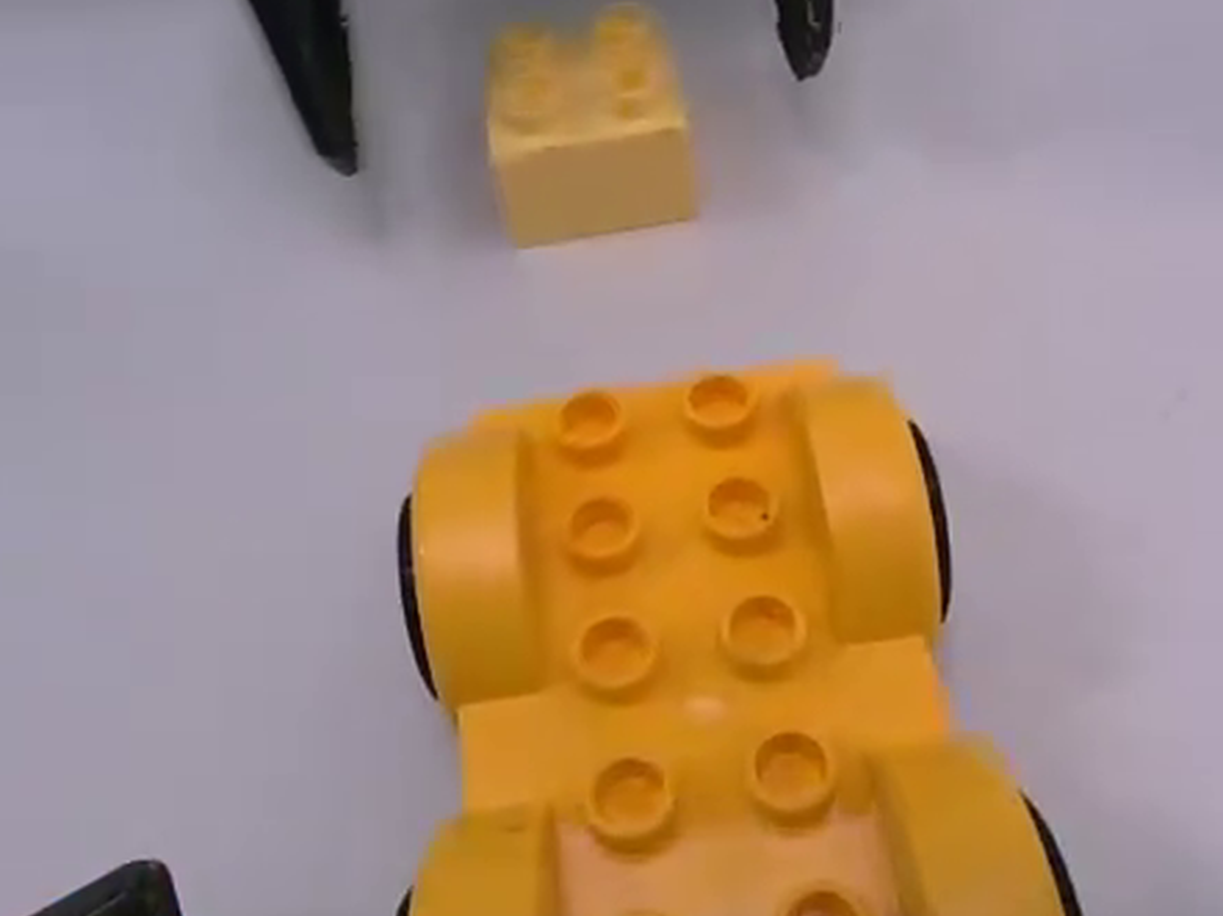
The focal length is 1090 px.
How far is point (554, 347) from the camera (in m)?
0.17
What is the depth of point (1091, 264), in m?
0.18
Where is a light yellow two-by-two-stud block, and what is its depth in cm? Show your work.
Location: (585, 120)
Opposite edges: (487, 141), (683, 107)
Size in pixels = sqrt((683 - 487)^2 + (141 - 107)^2) = 199 px
True size: about 3.2 cm
Distance from the camera = focal length * true size / size in pixels = 1090 * 3.2 / 199 = 17.5 cm
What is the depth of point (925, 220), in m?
0.19
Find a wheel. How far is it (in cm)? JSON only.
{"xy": [408, 557], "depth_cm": 12.9}
